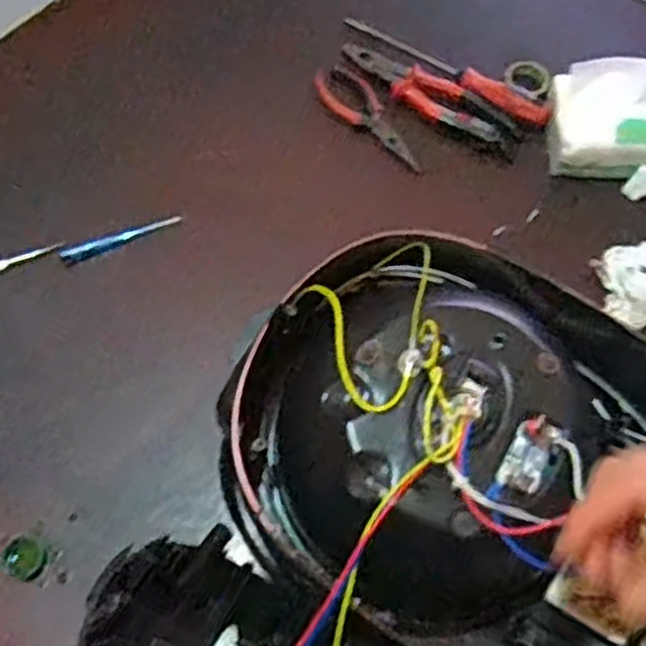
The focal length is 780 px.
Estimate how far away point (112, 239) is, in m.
0.729
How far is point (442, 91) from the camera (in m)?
0.800
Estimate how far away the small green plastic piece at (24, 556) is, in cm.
60.8
